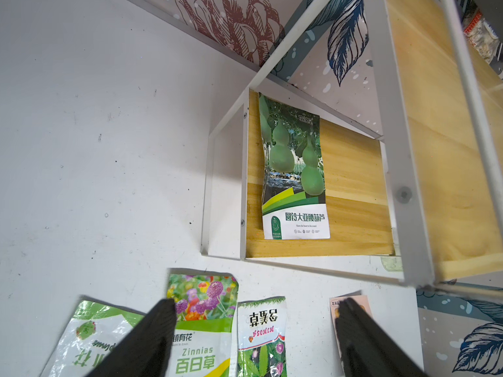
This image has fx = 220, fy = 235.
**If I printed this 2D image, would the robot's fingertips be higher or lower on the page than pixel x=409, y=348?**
The robot's fingertips are higher in the 2D image.

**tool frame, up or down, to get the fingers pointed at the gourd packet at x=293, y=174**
It's down in the gripper's frame.

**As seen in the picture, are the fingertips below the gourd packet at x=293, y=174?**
Yes.

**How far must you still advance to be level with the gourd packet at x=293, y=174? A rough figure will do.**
The gourd packet at x=293, y=174 is 20 centimetres ahead.

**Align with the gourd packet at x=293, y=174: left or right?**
Going by the photo, right.

